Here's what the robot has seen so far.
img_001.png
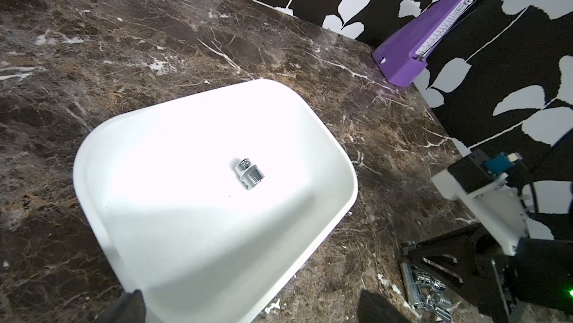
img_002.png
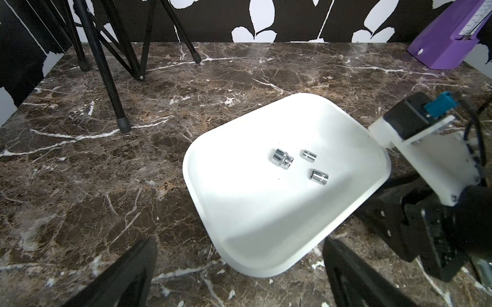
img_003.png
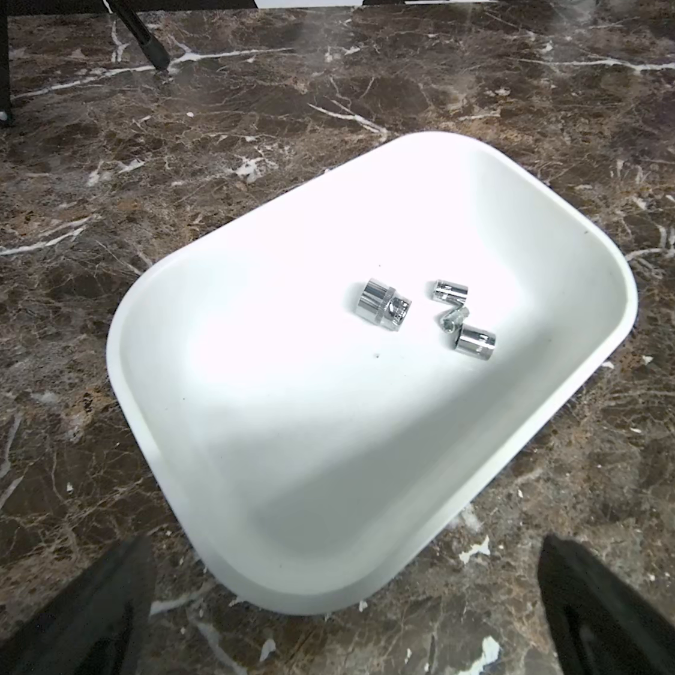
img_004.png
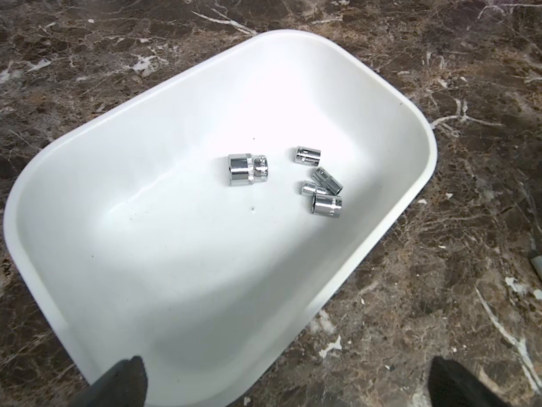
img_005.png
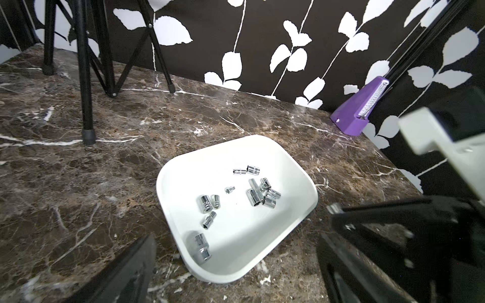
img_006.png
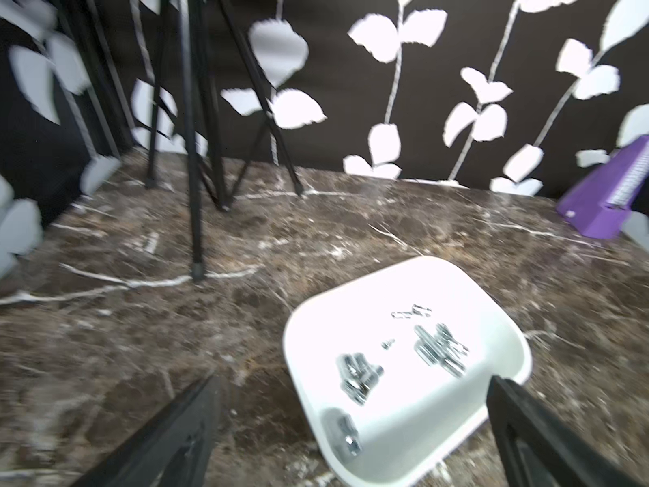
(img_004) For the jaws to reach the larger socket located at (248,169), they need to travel 1.3in to the left, 0.3in up and 6.1in forward.
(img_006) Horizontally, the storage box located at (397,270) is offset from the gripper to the right.
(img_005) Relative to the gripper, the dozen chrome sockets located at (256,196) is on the right.
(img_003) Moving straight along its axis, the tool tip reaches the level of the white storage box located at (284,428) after 4.4in.
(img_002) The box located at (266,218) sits 5.5in from the gripper's fingertips.
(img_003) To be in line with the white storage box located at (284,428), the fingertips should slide 1.4in to the left.
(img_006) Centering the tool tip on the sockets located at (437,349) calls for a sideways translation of 3.9in to the right.
